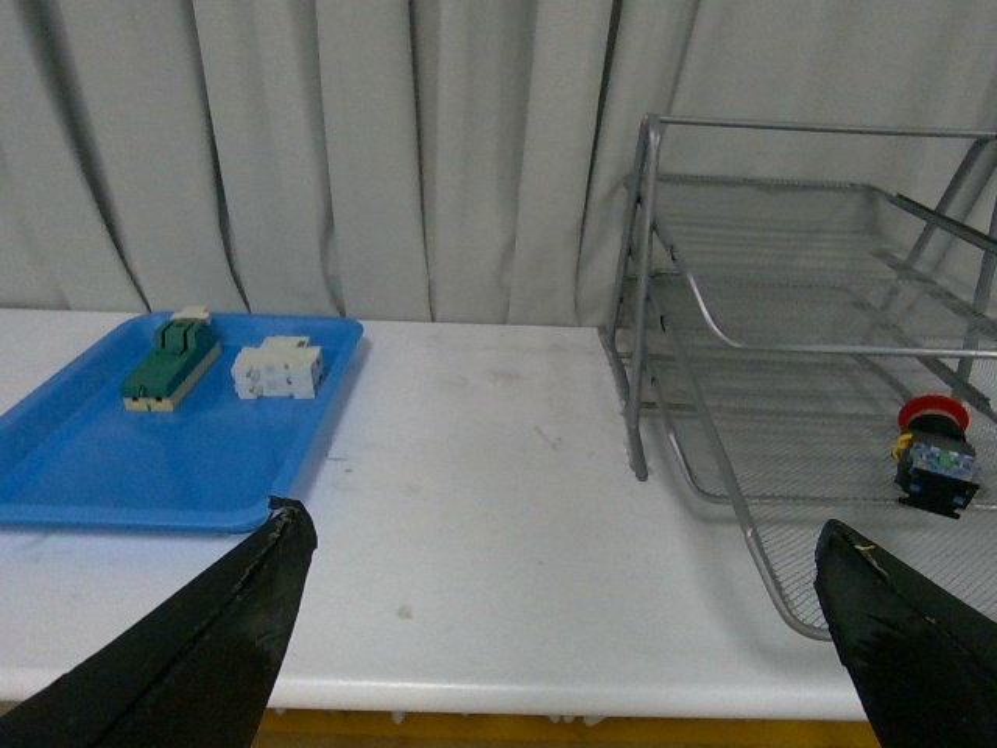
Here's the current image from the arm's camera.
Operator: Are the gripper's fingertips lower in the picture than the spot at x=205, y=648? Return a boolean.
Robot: false
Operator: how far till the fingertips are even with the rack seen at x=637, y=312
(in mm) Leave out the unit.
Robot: 404
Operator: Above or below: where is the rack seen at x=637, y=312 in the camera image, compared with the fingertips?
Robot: above
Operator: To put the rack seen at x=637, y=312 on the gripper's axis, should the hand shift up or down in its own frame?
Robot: down
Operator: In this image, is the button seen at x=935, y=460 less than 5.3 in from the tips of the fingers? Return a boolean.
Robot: false
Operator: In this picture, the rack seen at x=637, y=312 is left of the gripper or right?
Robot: right
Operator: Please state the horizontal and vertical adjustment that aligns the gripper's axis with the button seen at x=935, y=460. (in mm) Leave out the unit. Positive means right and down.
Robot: (235, 140)
